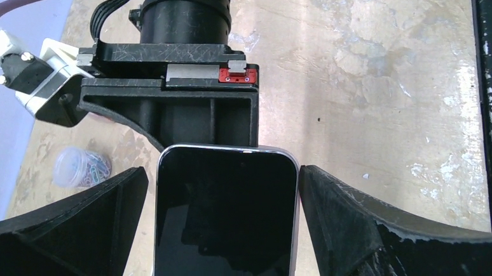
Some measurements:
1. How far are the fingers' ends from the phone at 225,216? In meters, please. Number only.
0.024
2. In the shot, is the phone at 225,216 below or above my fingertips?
below
